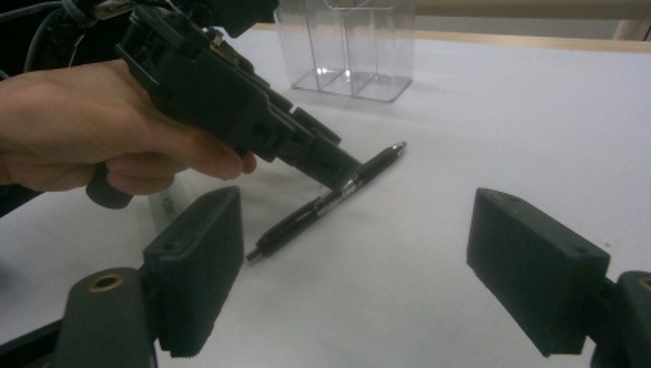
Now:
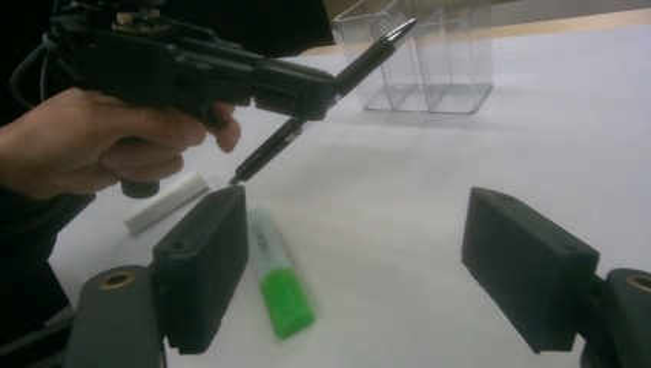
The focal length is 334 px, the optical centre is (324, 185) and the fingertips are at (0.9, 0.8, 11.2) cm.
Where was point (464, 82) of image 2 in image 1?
[386, 73]
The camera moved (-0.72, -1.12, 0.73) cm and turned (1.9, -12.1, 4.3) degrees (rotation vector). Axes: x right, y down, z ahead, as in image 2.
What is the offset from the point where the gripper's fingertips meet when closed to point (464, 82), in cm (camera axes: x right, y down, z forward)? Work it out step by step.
Same point in image 1: (386, 73)
Lens distortion: small, but the parallax is too slight for a reliable depth
Depth ~ 28.7 cm
Right of the camera = (x - centre x) * depth / focal length = (464 - 324) * 28.7 / 334 = 12.0 cm
Down from the camera = (y - centre y) * depth / focal length = (82 - 185) * 28.7 / 334 = -8.9 cm
Offset = (right, down, depth) - fingertips = (12.0, -8.9, 28.7) - (0.9, 0.8, 11.2) = (11.1, -9.7, 17.5) cm
Between the fingers? no
